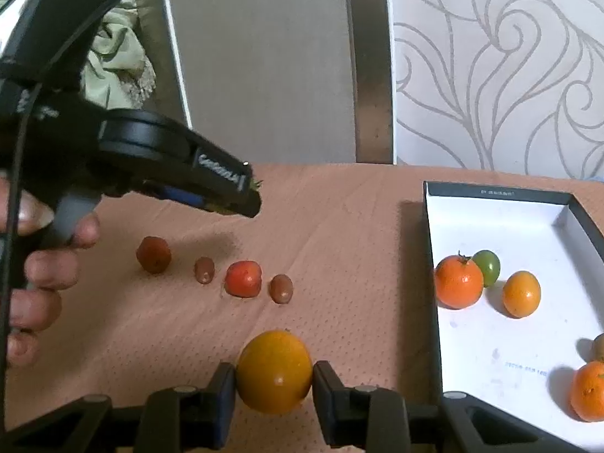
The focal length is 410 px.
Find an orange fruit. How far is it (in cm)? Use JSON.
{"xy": [275, 369], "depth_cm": 13.2}
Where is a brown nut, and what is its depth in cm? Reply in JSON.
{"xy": [281, 284], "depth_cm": 32.5}
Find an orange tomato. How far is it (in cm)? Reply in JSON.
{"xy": [458, 279], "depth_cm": 27.5}
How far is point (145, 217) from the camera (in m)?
0.49
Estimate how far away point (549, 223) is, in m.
0.36
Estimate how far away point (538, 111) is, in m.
0.51
